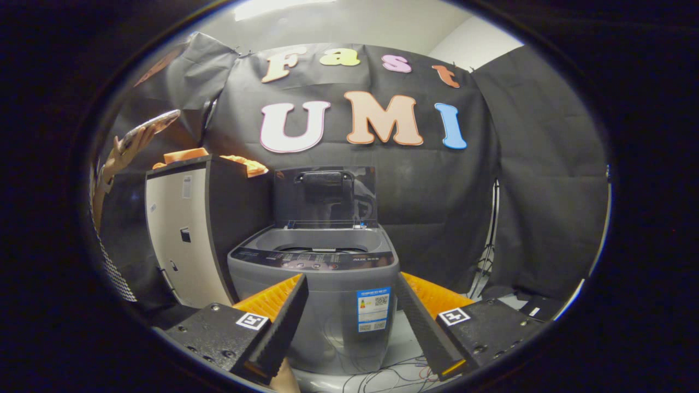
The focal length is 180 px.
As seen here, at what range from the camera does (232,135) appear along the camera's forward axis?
1.867 ft

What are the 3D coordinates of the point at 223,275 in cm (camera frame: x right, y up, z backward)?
(-26.3, -16.6, -26.1)

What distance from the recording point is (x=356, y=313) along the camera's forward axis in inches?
10.18

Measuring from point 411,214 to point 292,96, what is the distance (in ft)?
2.420

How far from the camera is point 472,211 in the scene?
71.5 centimetres

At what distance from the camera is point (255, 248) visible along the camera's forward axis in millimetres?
352

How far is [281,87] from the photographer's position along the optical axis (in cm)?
57.8

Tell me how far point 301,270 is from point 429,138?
70.3 centimetres

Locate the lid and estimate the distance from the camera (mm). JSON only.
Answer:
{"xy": [324, 195], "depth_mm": 565}

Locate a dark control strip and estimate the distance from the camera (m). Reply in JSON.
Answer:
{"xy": [314, 258], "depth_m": 0.305}

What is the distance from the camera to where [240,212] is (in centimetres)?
36.8

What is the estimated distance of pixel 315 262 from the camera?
28.8cm

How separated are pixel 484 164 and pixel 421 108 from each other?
0.434 metres

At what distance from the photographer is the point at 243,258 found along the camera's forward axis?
0.936 feet

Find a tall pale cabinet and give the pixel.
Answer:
[180, 234]

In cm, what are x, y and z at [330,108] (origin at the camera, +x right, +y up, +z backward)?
(-8.9, 42.2, -60.1)

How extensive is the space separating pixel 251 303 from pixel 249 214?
397 millimetres

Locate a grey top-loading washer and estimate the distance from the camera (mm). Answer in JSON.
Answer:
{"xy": [327, 289], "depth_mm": 250}

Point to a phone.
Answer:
(165,121)

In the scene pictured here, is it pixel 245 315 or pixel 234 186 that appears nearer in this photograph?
pixel 245 315

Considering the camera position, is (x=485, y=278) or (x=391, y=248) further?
(x=485, y=278)

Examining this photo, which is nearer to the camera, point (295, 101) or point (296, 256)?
point (296, 256)
